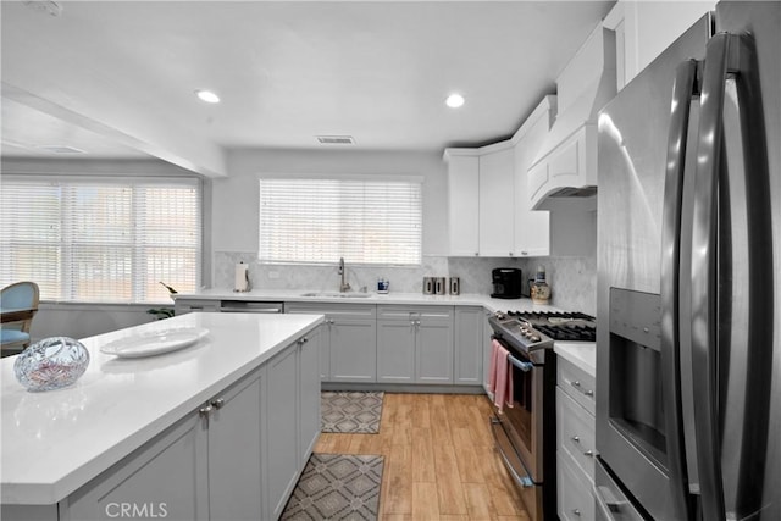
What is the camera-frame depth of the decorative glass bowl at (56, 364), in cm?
105.7
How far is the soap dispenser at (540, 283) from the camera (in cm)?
333.6
